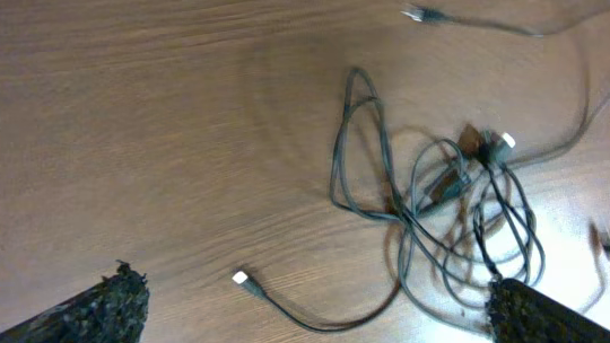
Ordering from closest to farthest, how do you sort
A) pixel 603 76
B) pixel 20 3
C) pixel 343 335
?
pixel 20 3, pixel 343 335, pixel 603 76

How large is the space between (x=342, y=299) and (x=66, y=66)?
0.880ft

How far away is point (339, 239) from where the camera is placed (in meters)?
0.300

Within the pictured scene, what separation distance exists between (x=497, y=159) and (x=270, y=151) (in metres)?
0.201

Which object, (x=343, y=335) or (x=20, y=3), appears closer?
(x=20, y=3)

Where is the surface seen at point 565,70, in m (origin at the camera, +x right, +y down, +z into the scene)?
(0.242, -0.094, 0.322)

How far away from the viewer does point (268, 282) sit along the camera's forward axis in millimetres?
293

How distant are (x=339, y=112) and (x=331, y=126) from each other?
13 mm

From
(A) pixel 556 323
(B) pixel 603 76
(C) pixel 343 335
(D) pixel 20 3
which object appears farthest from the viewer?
(B) pixel 603 76

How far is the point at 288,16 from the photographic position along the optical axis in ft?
0.911

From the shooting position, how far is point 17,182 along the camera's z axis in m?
0.258

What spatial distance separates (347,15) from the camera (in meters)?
0.285

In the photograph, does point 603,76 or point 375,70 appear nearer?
point 375,70

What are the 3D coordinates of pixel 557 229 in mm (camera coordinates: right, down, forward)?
(242, 56, 336)

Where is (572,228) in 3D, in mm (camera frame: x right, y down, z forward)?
(259, 55, 338)

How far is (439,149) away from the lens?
0.308 meters

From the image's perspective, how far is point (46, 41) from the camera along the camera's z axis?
9.97 inches

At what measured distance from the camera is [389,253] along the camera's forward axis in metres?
0.308

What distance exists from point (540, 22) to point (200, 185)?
32.6cm

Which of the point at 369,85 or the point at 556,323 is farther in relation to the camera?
the point at 369,85

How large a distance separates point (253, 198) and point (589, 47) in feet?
1.110

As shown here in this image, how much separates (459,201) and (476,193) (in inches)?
0.71

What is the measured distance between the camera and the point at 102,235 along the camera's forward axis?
27.0 cm
